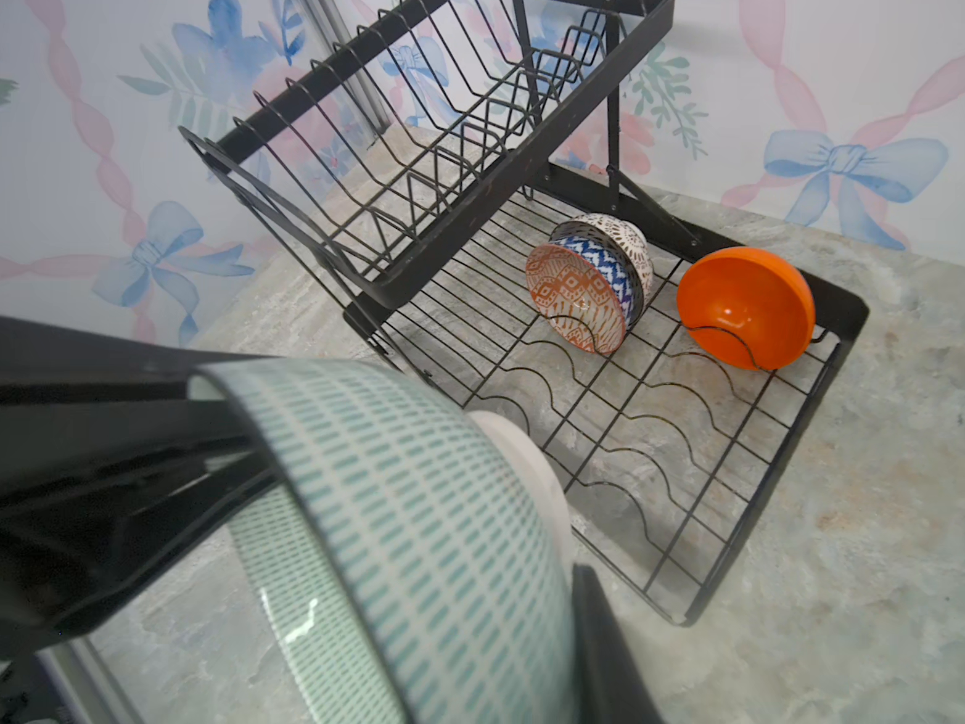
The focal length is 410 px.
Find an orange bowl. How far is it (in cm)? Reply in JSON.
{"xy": [742, 290], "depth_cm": 35.2}
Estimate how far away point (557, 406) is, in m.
0.416
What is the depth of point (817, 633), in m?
0.302
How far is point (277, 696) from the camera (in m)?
0.348
